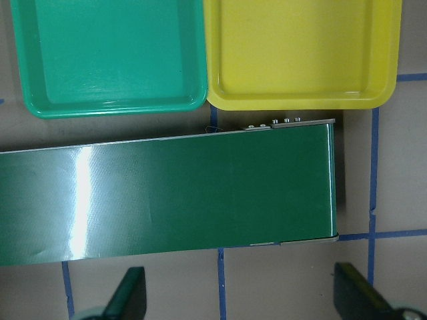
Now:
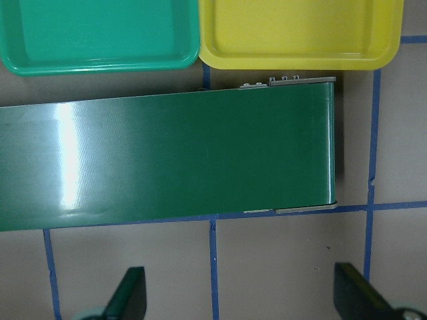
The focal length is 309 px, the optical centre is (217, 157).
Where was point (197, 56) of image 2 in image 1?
[205, 99]
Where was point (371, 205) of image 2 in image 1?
[373, 233]
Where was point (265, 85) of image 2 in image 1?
[269, 127]
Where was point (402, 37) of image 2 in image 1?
[399, 76]
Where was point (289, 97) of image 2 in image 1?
[291, 138]
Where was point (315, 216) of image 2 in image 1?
[318, 244]
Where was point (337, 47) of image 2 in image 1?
[337, 86]
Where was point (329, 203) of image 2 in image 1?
[331, 235]
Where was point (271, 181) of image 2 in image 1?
[275, 215]
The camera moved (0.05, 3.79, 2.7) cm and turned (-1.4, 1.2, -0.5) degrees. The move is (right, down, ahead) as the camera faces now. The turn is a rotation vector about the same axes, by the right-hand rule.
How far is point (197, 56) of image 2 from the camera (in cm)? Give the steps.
Same point in image 1: (205, 99)
Lens distortion: small
Corrected for the turn = (205, 99) rotated by (1.4, -1.2, 0.5) degrees = (199, 91)
Shift in y = 91 - 56 = 35 px
Pixels from centre = 91 - 157 = -66 px
Depth = (focal length · move down - pixels from centre · move ahead) / shift = (309 · 3.79 - (-66) · 2.7) / 35 = (1171.11 - (-178.2)) / 35 = 1349.31 / 35 = 38.6 cm
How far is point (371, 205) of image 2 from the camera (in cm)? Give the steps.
Same point in image 1: (373, 233)
Lens distortion: small
Corrected for the turn = (373, 233) rotated by (1.4, -1.2, 0.5) degrees = (363, 226)
Shift in y = 226 - 205 = 21 px
Pixels from centre = 226 - 157 = 69 px
Depth = (focal length · move down - pixels from centre · move ahead) / shift = (309 · 3.79 - 69 · 2.7) / 21 = (1171.11 - 186.3) / 21 = 984.81 / 21 = 46.9 cm
